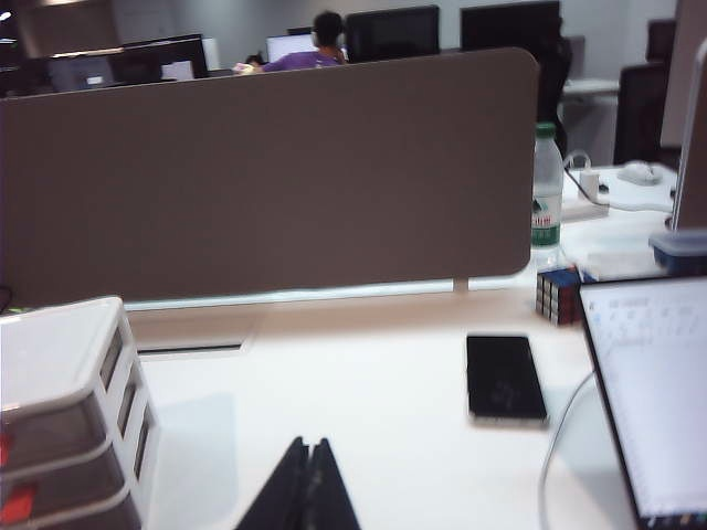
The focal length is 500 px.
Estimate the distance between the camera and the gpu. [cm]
can't see any gpu
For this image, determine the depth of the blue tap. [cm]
not visible
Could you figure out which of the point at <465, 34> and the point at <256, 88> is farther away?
the point at <465, 34>
